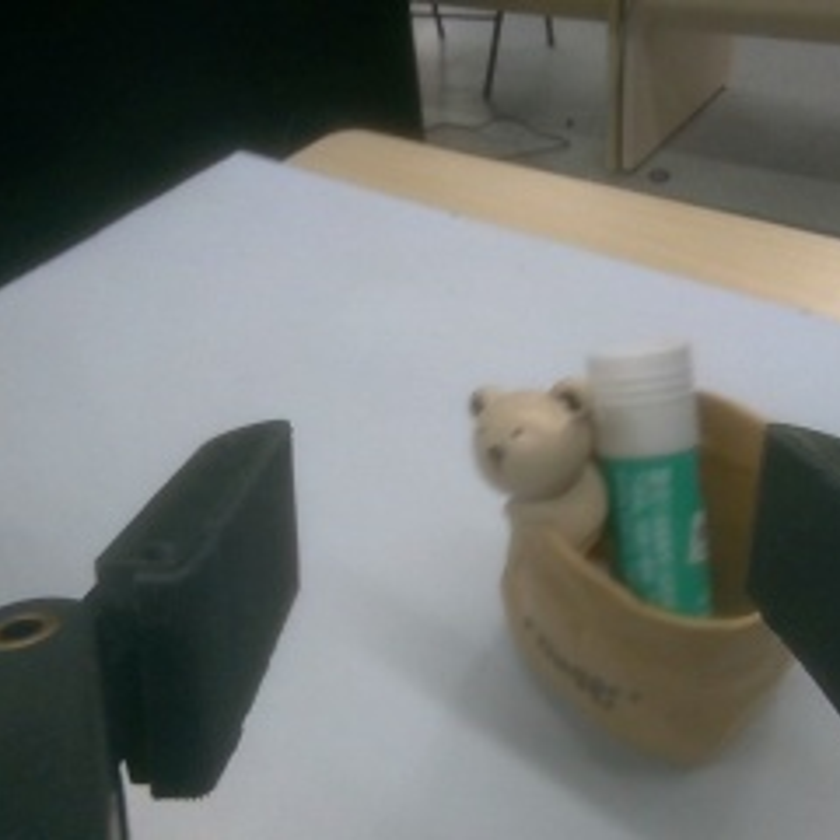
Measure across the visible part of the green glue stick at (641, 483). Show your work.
Actual span ≈ 2.2 cm
Edges: (608, 487), (698, 477)
Span in the image = √((698 - 608)² + (487 - 477)²) = 91 px
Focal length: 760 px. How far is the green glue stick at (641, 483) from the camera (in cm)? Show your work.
Distance from the camera = focal length × actual span / span in the image = 760 × 2.2 / 91 = 18.4 cm
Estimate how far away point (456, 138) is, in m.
1.991
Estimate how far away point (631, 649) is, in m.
0.172
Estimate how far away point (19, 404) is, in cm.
36.2
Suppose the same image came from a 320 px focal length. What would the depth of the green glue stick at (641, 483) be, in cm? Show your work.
Distance from the camera = focal length × actual span / span in the image = 320 × 2.2 / 91 = 7.7 cm
